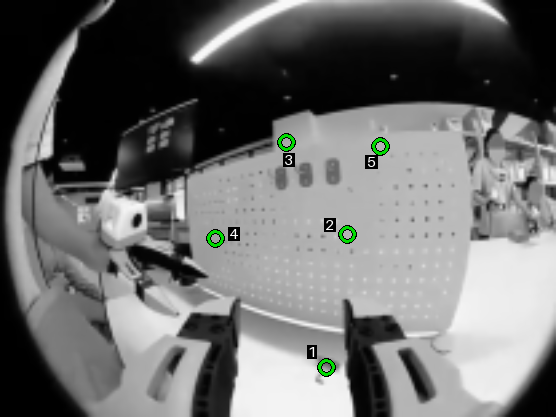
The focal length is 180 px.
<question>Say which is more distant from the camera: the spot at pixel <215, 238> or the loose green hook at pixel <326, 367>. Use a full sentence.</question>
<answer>Depth comparison of the spot at pixel <215, 238> and the loose green hook at pixel <326, 367>: the farther is the spot at pixel <215, 238>.</answer>
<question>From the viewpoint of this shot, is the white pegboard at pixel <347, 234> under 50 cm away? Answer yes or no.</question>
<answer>Yes.</answer>
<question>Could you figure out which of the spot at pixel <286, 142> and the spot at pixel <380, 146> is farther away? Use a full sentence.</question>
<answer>Between the spot at pixel <286, 142> and the spot at pixel <380, 146>, the one lying at greater depth is the spot at pixel <286, 142>.</answer>
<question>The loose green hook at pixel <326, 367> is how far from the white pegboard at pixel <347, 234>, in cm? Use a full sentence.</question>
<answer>In the real scene, the white pegboard at pixel <347, 234> and the loose green hook at pixel <326, 367> are separated by 23.2 cm, point to point.</answer>
